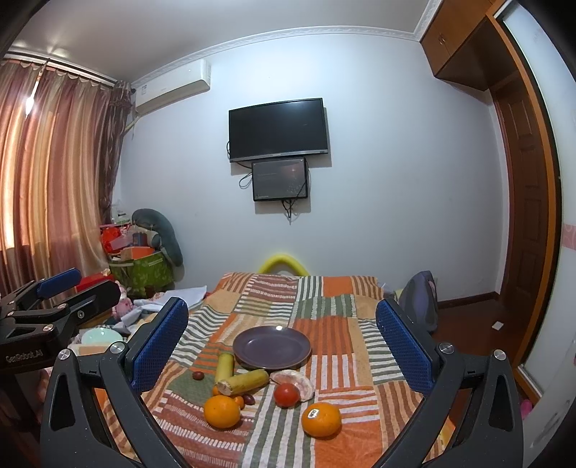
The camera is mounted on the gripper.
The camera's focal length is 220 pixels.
What's the depth of the empty dark purple plate at (271, 346) in this frame (cm)?
about 52.4 cm
How far does the camera sit from the peeled pinkish fruit at (293, 381) (cm)?
about 38.7 cm
I'd like the distance from the camera to the backpack at (419, 298). I need it in cm.
about 129.8 cm
Do you think point (222, 96) or point (357, 292) is closer to the camera?
point (357, 292)
Judge whether point (367, 324) lies more than 100 cm away from the camera. Write 1 for yes and 0 for no.
0
